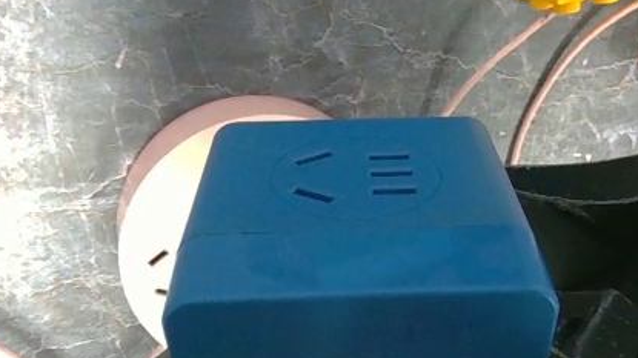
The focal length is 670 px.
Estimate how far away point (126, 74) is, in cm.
22.2
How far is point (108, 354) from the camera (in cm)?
26.2
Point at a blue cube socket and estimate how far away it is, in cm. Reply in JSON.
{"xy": [358, 318], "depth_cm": 9.7}
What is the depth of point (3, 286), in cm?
23.8
